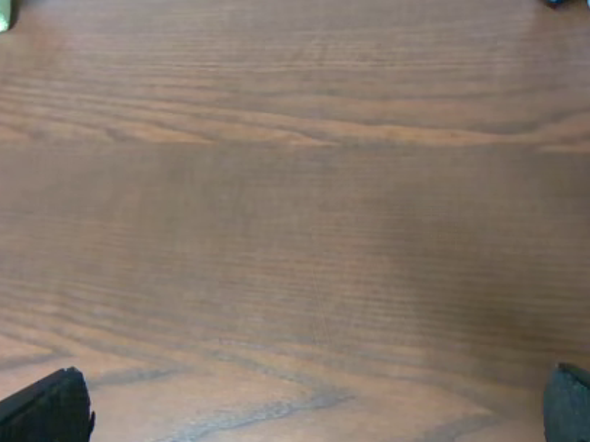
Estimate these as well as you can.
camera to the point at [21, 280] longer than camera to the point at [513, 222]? yes
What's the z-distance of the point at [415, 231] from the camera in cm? 31.3
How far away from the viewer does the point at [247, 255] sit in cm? 33.0
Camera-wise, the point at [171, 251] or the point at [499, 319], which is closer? point at [499, 319]
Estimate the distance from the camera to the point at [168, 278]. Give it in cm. 33.5
